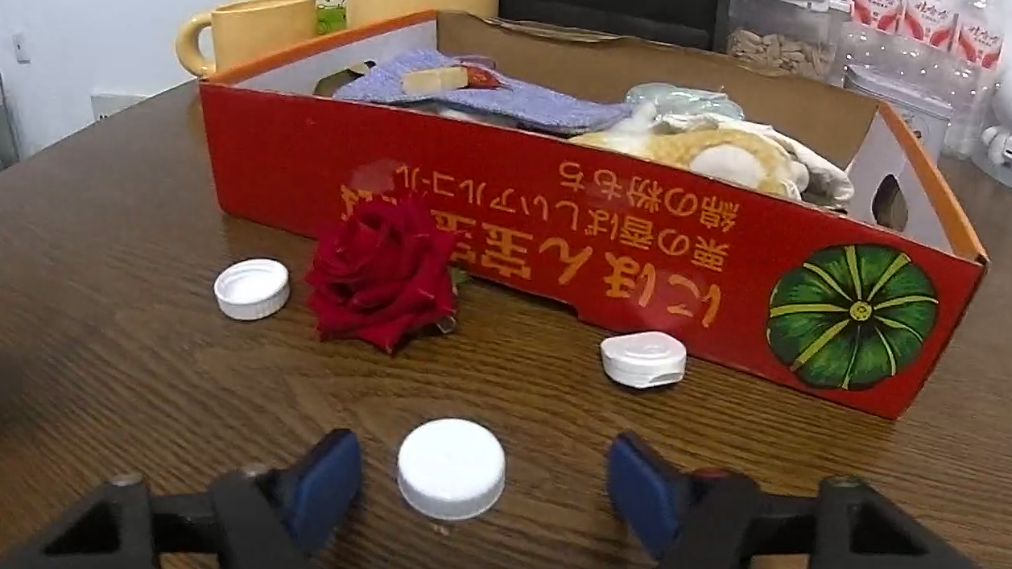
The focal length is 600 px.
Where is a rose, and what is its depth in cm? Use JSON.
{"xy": [381, 270], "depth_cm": 19.9}
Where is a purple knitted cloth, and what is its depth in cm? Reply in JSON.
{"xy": [537, 107], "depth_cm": 26.4}
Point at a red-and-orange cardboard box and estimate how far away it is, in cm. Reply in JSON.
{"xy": [815, 299], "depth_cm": 17.3}
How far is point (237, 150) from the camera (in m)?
0.253
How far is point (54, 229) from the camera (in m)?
0.276
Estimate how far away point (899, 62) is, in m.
0.459
